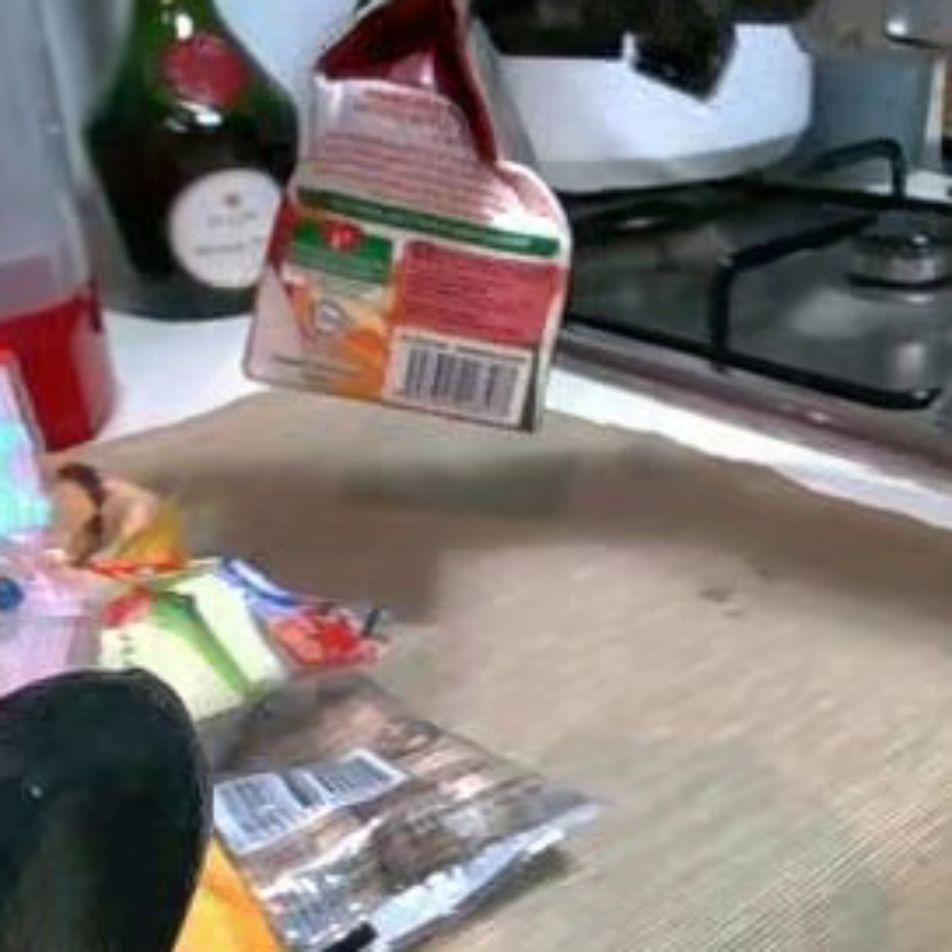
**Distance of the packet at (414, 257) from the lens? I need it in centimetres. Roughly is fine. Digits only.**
29

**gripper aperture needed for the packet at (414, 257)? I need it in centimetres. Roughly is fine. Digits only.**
6

